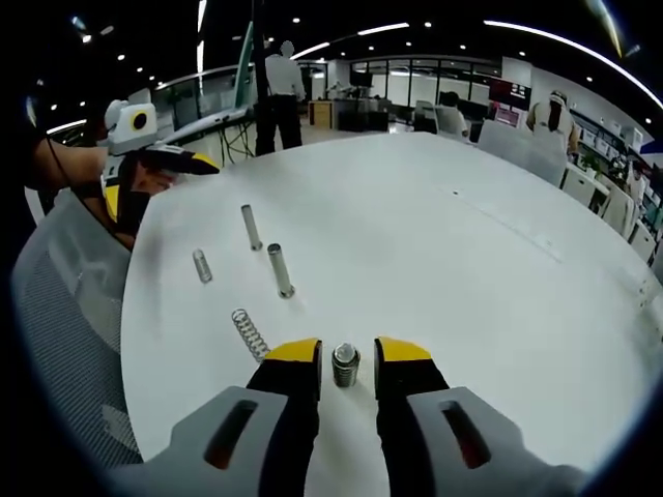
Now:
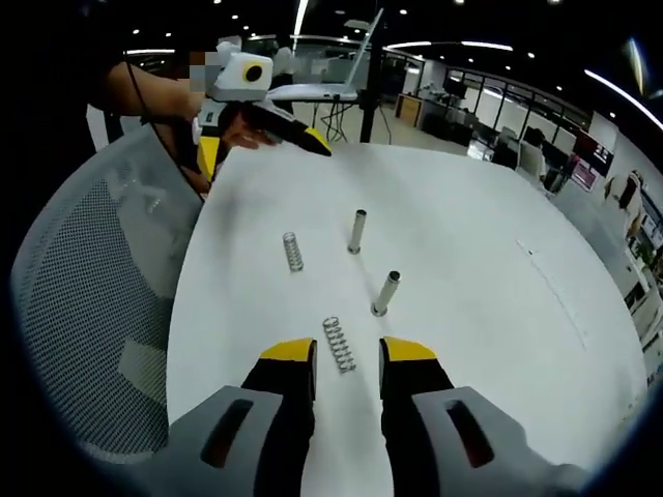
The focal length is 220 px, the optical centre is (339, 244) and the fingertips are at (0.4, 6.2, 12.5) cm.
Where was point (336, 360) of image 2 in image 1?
[253, 351]
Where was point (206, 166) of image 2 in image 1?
[111, 210]
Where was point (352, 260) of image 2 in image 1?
[257, 256]
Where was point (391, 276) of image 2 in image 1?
[271, 249]
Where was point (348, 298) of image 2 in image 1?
[258, 291]
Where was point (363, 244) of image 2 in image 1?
[266, 240]
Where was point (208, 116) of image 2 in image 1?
[111, 170]
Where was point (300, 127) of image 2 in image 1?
[188, 156]
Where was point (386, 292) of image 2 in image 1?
[279, 268]
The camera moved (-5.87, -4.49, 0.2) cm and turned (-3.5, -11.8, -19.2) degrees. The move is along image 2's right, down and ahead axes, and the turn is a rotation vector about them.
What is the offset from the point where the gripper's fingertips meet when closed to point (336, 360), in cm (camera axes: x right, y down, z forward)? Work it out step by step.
Match in image 1: (253, 351)
Lens distortion: too large to triangulate
Depth by eye ≈ 17.4 cm
Right of the camera ≈ -0.3 cm
Down from the camera ≈ 10.2 cm
From the fingertips = (right, down, depth) - fingertips = (-0.3, 10.2, 17.4) - (0.4, 6.2, 12.5) = (-0.7, 4.0, 4.9) cm
Between the fingers? no
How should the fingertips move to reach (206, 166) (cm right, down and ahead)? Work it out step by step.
Match in image 1: (111, 210)
Lens distortion: too large to triangulate
Depth by eye ≈ 16.7 cm
Right of the camera ≈ -12.3 cm
Down from the camera ≈ -7.2 cm
From the fingertips = (right, down, depth) - fingertips = (-12.3, -7.2, 16.7) - (0.4, 6.2, 12.5) = (-12.7, -13.4, 4.2) cm
Between the fingers? no
